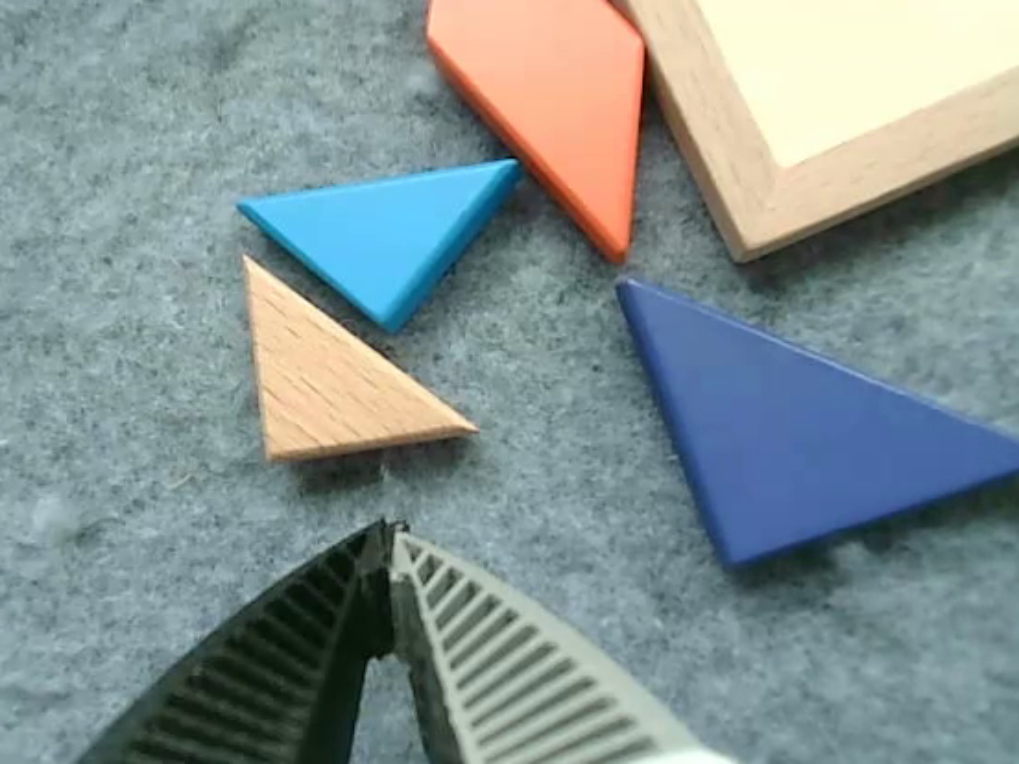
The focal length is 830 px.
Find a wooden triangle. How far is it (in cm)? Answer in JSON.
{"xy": [335, 397], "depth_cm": 13.3}
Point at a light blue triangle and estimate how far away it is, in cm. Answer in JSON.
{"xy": [381, 240], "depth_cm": 13.4}
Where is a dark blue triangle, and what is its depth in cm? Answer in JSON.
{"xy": [802, 451], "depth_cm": 12.1}
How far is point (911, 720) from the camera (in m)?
0.124
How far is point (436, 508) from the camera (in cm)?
13.8
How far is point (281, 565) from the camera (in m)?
0.142
